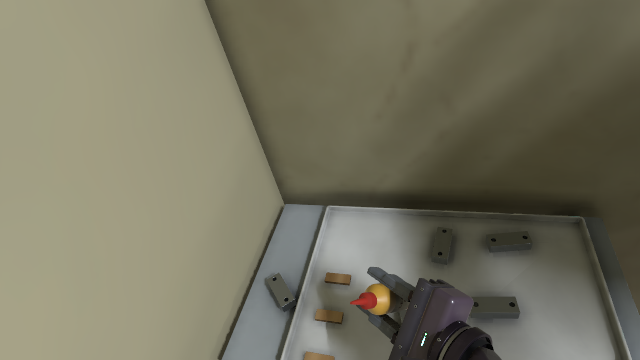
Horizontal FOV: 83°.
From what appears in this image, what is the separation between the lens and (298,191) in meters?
0.817

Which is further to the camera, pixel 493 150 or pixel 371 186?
pixel 371 186

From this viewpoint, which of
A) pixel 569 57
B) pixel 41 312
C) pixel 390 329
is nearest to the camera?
pixel 41 312

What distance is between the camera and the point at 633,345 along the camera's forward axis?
0.483m

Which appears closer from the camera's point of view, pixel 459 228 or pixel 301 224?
pixel 459 228

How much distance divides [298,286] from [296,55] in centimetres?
39.9

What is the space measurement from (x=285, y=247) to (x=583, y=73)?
0.564 metres

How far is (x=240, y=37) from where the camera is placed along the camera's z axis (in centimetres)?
58.6

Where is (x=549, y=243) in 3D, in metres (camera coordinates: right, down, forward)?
(0.387, 0.107, 0.610)

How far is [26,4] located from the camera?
0.319 m

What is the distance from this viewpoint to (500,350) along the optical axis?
50.7 centimetres

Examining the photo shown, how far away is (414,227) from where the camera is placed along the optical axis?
69.1cm

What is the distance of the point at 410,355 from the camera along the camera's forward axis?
397mm

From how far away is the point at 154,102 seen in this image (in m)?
0.464

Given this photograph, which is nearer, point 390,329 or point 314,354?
point 390,329

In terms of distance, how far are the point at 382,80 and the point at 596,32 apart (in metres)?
0.280

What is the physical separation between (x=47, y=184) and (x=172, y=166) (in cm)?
16.9

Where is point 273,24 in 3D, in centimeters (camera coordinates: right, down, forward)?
(-7.2, -23.9, 55.7)

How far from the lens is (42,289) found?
0.337 m

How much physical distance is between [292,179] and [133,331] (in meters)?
0.433

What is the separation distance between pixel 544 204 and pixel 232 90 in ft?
1.995

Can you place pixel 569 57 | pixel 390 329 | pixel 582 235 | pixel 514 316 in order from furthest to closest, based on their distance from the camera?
pixel 582 235
pixel 514 316
pixel 569 57
pixel 390 329

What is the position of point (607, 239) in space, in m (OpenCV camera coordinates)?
(0.476, 0.099, 0.600)
